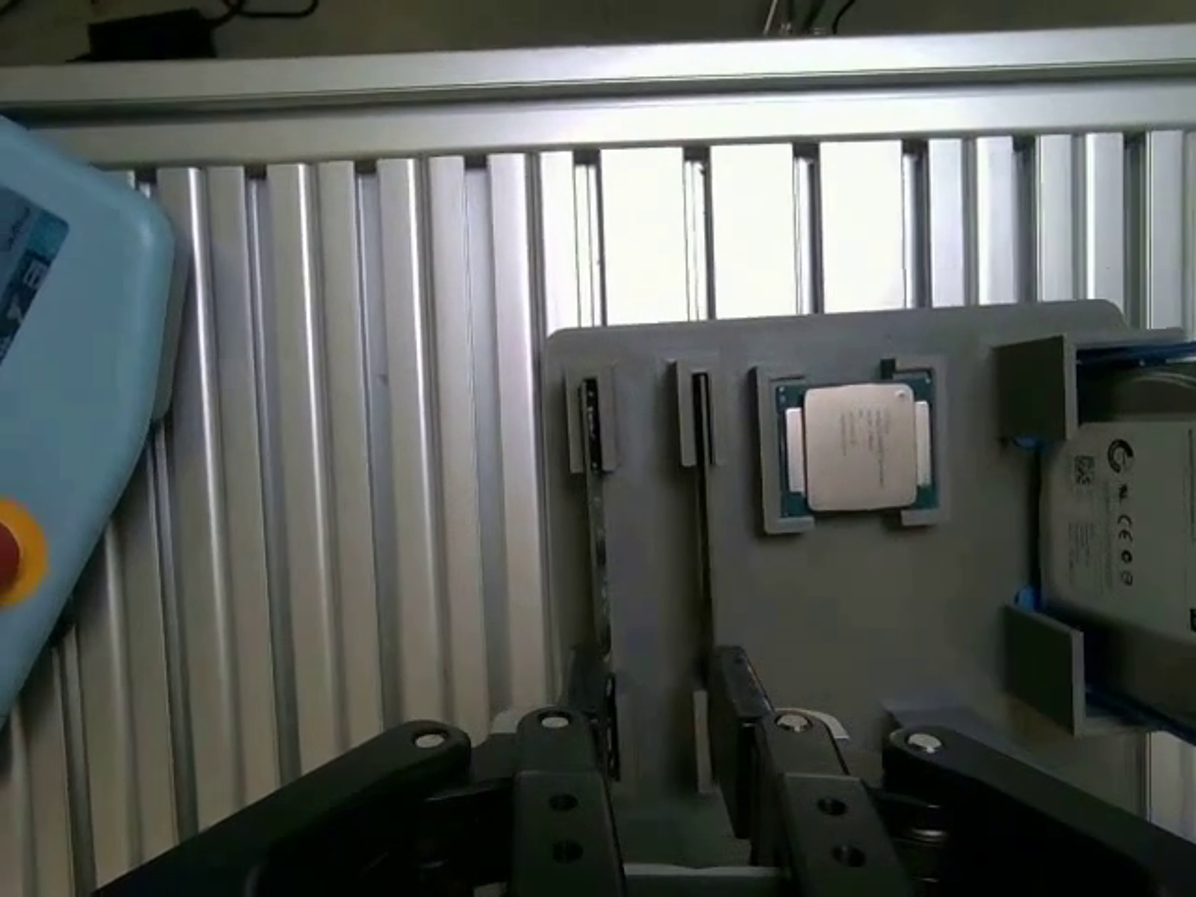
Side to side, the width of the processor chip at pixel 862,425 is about 41 mm.
